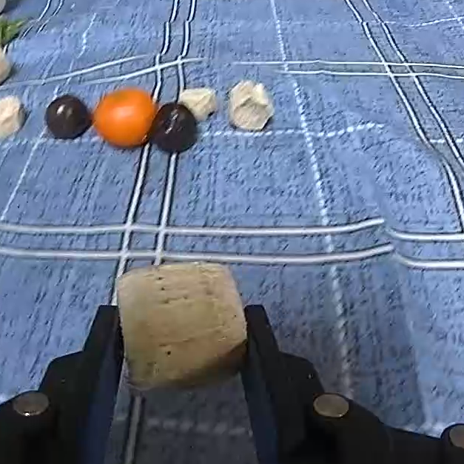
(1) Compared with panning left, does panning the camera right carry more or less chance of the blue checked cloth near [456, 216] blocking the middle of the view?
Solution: more
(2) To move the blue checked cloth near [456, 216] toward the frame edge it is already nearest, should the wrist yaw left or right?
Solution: left
